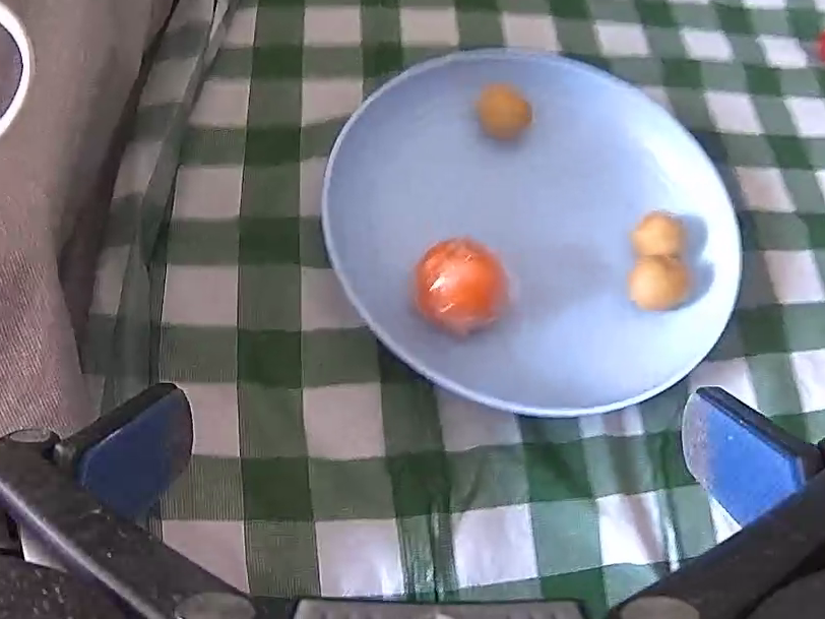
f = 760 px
Which is longer when measured in real life, the blue plate located at x=566, y=385 or the orange fruit located at x=458, y=287?

The blue plate.

If the robot picked up the blue plate located at x=566, y=385, which way would it have to carry it in the image to reach the orange fruit located at x=458, y=287, down or up?

Up.

Must the blue plate located at x=566, y=385 go left or right to be in the horizontal centre of the picture?

Left.

